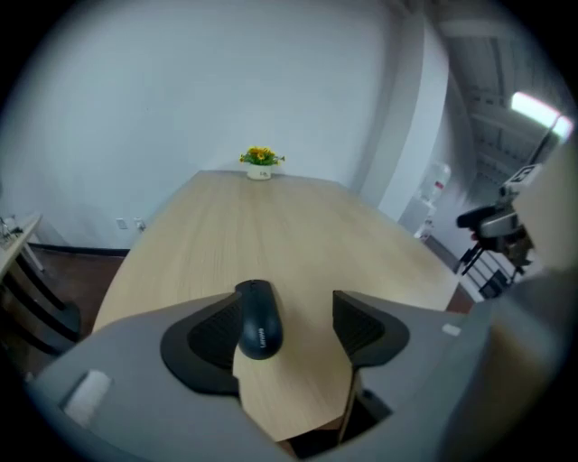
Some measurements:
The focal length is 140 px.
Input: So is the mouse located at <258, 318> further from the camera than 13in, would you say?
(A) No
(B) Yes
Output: A
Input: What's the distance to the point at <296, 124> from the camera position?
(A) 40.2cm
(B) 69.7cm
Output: B
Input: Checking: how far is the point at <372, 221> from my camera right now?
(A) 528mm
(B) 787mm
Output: A
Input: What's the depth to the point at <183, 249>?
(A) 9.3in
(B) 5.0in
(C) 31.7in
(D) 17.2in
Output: A
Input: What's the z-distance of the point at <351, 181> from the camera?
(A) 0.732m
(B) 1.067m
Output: B
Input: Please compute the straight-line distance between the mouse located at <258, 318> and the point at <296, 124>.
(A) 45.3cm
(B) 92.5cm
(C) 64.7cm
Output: B
